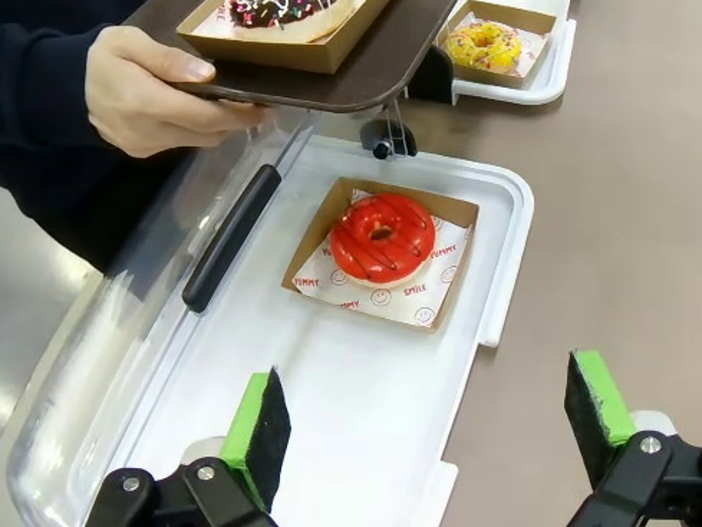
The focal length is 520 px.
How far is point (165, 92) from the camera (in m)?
0.280
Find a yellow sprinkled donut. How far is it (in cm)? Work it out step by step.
Pixel: (481, 45)
Opposite edges: (448, 37), (520, 53)
Span in the image = √((520 − 448)² + (53 − 37)²) = 74 px
True span ≈ 9.3 cm
Distance from the camera = focal length × true span ÷ span in the image = 520 × 9.3 ÷ 74 = 65.4 cm
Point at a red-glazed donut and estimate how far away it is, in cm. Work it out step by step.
Pixel: (382, 239)
Opposite edges: (350, 276), (416, 201)
Span in the image = √((416 − 350)² + (276 − 201)²) = 100 px
True span ≈ 9.2 cm
Distance from the camera = focal length × true span ÷ span in the image = 520 × 9.2 ÷ 100 = 47.8 cm
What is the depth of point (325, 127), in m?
0.602
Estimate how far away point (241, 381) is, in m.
0.413
